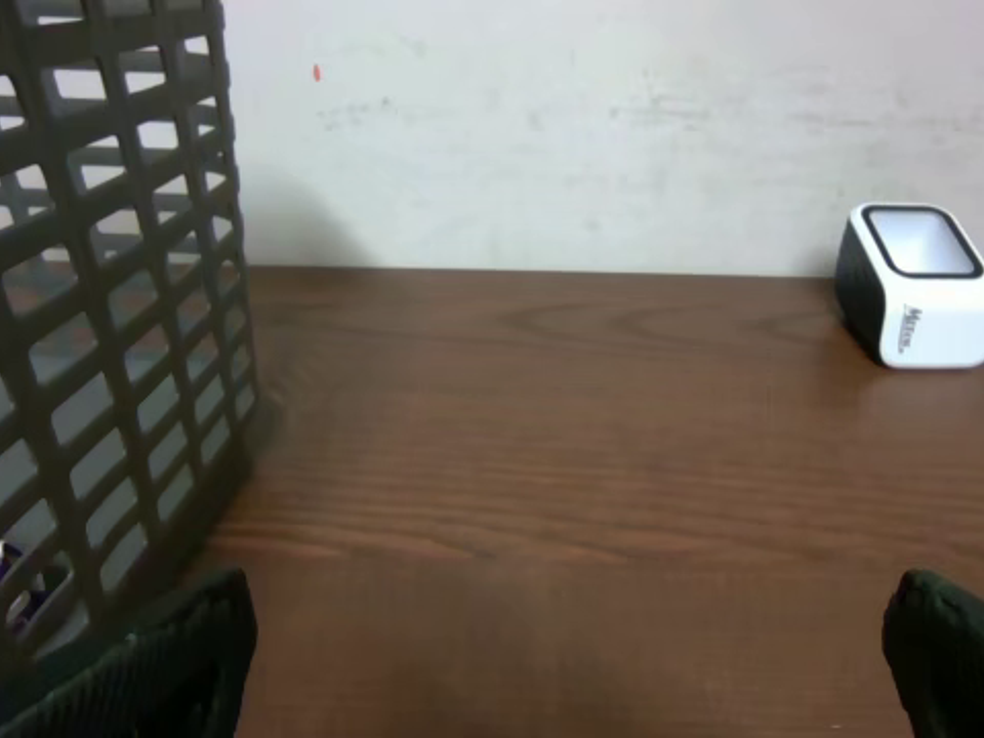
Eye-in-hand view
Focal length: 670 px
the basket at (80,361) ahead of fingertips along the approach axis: 12.2 cm
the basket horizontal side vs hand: left
